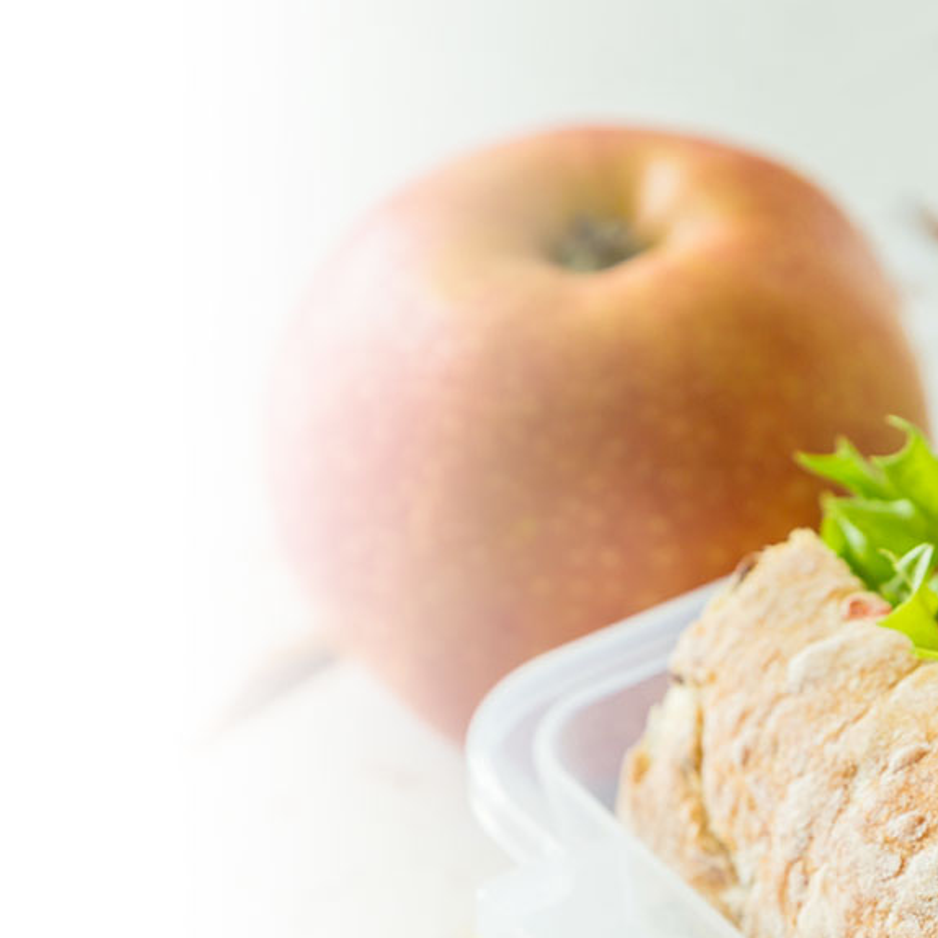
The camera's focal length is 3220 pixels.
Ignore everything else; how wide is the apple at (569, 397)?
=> 8.7 centimeters
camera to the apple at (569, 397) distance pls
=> 41.9 centimeters
